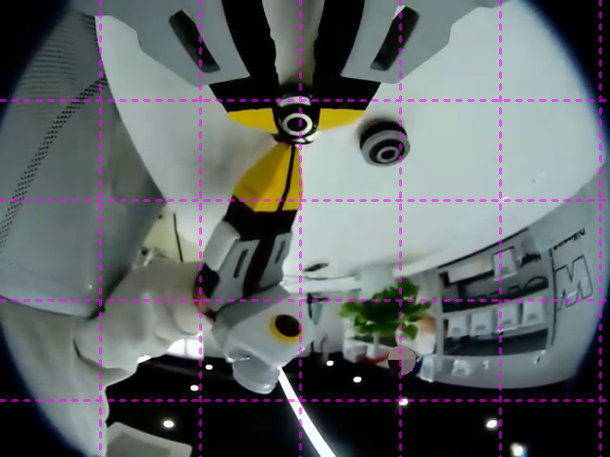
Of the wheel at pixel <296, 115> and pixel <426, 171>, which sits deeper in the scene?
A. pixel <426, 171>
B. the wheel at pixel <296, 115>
A
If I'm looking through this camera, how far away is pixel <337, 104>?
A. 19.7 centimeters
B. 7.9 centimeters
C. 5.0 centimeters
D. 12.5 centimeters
B
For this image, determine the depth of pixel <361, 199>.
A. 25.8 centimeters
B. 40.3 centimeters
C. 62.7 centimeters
A
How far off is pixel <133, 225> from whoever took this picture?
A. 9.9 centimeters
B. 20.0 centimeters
B
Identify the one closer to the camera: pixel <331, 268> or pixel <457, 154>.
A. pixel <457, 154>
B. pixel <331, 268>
A
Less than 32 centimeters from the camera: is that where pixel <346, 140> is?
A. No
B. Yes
B
